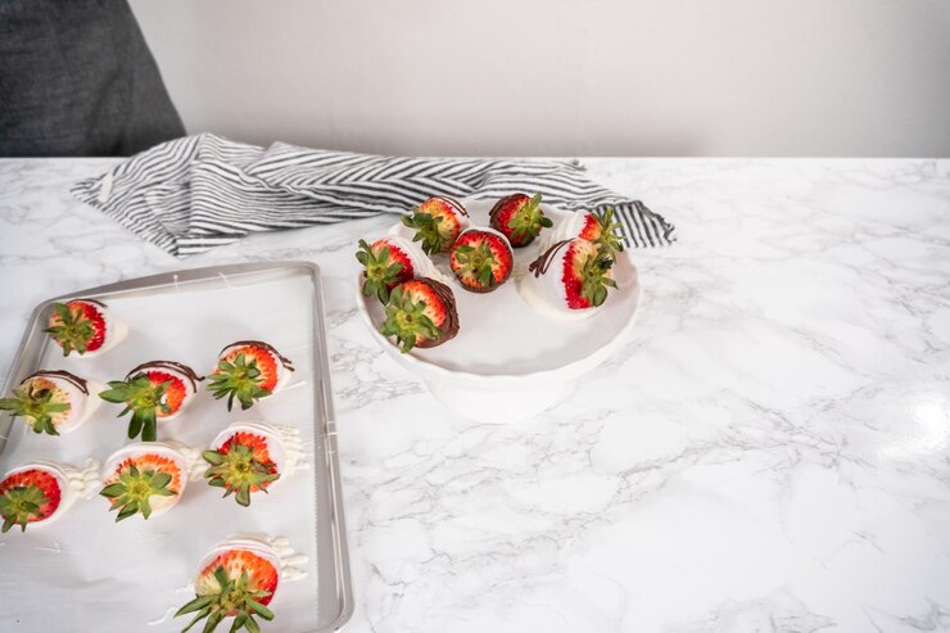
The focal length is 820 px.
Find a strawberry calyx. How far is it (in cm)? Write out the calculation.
Location: (136, 491)
Opposite edges: (109, 500), (171, 478)
Size in the image = sqrt((171 - 109)^2 + (500 - 478)^2) = 66 px
Physical size ≈ 4.4 cm
Depth = focal length * physical size / size in the image = 820 * 4.4 / 66 = 54.7 cm
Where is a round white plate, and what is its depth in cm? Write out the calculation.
Location: (516, 321)
Opposite edges: (372, 329), (634, 311)
Size in the image = sqrt((634 - 372)^2 + (329 - 311)^2) = 263 px
Physical size ≈ 18.6 cm
Depth = focal length * physical size / size in the image = 820 * 18.6 / 263 = 58.0 cm
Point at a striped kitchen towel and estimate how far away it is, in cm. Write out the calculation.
Location: (319, 190)
Opposite edges: (72, 190), (673, 231)
Size in the image = sqrt((673 - 72)^2 + (231 - 190)^2) = 602 px
Physical size ≈ 62.8 cm
Depth = focal length * physical size / size in the image = 820 * 62.8 / 602 = 85.5 cm
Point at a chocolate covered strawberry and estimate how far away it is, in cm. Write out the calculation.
Location: (153, 394)
Opposite edges: (118, 415), (194, 372)
Size in the image = sqrt((194 - 118)^2 + (415 - 372)^2) = 87 px
Physical size ≈ 6.4 cm
Depth = focal length * physical size / size in the image = 820 * 6.4 / 87 = 60.3 cm
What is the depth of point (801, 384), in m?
0.68
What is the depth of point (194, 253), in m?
0.81
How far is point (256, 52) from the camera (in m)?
1.04
